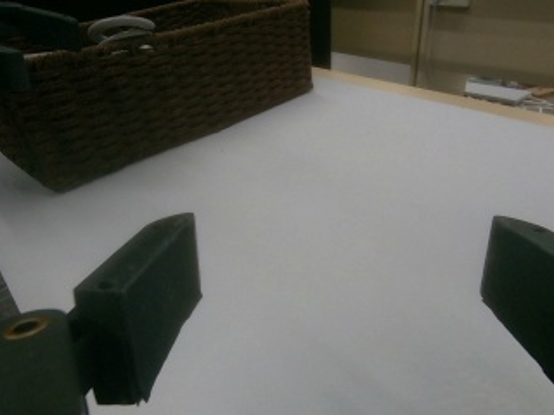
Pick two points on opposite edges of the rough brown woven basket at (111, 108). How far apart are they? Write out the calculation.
Physical size ≈ 11.6 cm
Edges: (131, 39), (173, 146)
Apparent size = √((173 − 131)² + (146 − 39)²) = 115 px
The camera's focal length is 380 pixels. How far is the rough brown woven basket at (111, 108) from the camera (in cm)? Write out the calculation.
Depth = focal length × physical size ÷ apparent size = 380 × 11.6 ÷ 115 = 38.3 cm
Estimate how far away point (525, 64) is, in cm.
149.1
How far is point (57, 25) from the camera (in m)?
0.283
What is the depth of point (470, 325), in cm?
21.7
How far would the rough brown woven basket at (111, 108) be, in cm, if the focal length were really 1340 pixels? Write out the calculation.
Depth = focal length × physical size ÷ apparent size = 1340 × 11.6 ÷ 115 = 135.2 cm
